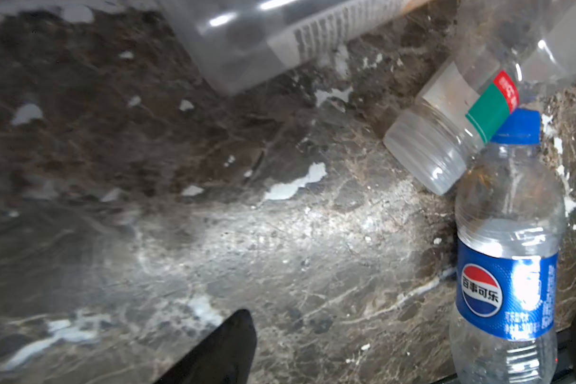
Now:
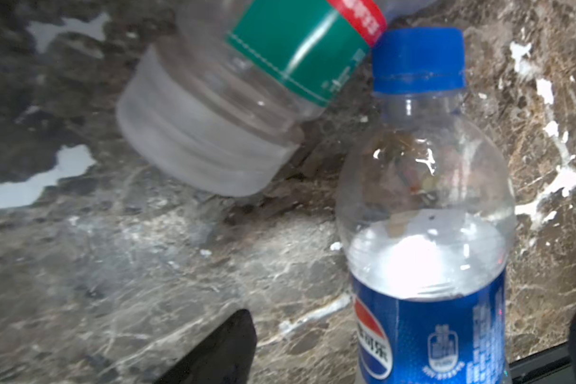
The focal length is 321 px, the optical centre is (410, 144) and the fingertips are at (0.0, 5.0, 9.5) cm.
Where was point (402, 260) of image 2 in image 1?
[505, 238]
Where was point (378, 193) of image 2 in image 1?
[489, 198]
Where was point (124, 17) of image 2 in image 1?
[359, 89]
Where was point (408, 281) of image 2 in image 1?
[511, 251]
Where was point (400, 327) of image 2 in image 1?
[509, 278]
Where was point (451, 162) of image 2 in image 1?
[531, 184]
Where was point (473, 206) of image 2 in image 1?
[540, 211]
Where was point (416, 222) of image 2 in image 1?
[514, 216]
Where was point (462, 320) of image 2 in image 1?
[541, 275]
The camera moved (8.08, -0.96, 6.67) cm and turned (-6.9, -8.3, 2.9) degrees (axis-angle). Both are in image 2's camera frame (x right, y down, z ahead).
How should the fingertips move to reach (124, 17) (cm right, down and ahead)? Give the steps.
Same point in image 1: (359, 89)
Lens distortion: small
With the camera's turn undone = (359, 89) rotated by (6.9, 8.3, -2.9) degrees = (401, 51)
Disparity in x = 401 - 124 = 277 px
Pixels from centre = 401 - 410 = -9 px
Depth = (focal length · move right - pixels from centre · move ahead) / disparity = (321 · 8.08 - (-9) · 6.67) / 277 = (2593.68 - (-60.03)) / 277 = 2653.71 / 277 = 9.6 cm
Right of the camera ≈ -8.5 cm
Down from the camera ≈ -3.5 cm
Offset = (right, down, depth) - fingertips = (-8.5, -3.5, 9.6) - (0.0, 5.0, 9.5) = (-8.5, -8.5, 0.1) cm
Between the fingers? no
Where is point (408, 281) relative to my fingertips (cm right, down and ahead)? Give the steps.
Same point in image 1: (511, 251)
Lens distortion: small
With the camera's turn undone = (511, 251) rotated by (6.9, 8.3, -2.9) degrees = (565, 208)
Disparity in x = 565 - 408 = 157 px
Pixels from centre = 565 - 410 = 155 px
Depth = (focal length · move right - pixels from centre · move ahead) / disparity = (321 · 8.08 - 155 · 6.67) / 157 = (2593.68 - 1033.85) / 157 = 1559.83 / 157 = 9.9 cm
Right of the camera ≈ 0.0 cm
Down from the camera ≈ 4.0 cm
Offset = (right, down, depth) - fingertips = (0.0, 4.0, 9.9) - (0.0, 5.0, 9.5) = (0.0, -1.0, 0.4) cm
Between the fingers? maybe
